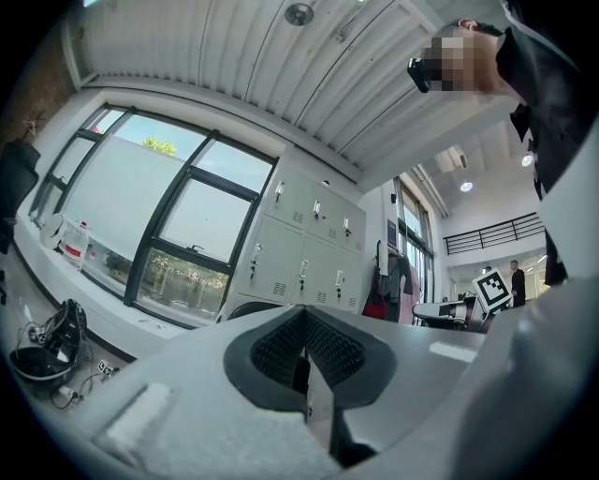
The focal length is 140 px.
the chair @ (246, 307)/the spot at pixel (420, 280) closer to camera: chair @ (246, 307)
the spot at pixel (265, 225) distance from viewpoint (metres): 0.8
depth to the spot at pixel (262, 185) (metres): 1.7
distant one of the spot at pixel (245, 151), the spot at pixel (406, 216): spot at pixel (406, 216)
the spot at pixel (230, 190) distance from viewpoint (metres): 1.4
